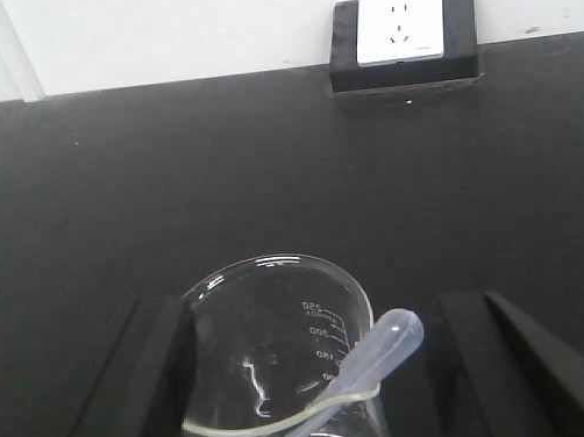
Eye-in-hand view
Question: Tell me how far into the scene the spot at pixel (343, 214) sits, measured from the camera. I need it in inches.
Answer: around 16.8 inches

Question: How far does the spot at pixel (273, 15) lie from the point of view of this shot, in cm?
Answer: around 65.6 centimeters

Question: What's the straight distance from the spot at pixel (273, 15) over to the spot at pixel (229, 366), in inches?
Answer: around 20.3 inches

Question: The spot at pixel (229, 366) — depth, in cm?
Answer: around 23.3 centimeters

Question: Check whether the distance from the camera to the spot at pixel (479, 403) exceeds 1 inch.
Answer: yes

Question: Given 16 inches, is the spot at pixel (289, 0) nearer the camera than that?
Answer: no

